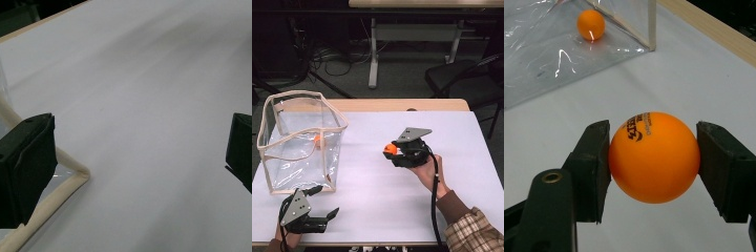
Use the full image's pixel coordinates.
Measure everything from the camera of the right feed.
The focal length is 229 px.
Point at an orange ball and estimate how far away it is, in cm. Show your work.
Pixel: (654, 156)
Edges: (622, 189), (686, 125)
Apparent size = √((686 - 622)² + (189 - 125)²) = 91 px
Real size ≈ 3.5 cm
Depth = focal length · real size / apparent size = 229 · 3.5 / 91 = 8.8 cm
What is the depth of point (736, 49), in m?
0.391
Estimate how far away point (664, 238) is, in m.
0.182
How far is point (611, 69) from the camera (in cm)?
30.4
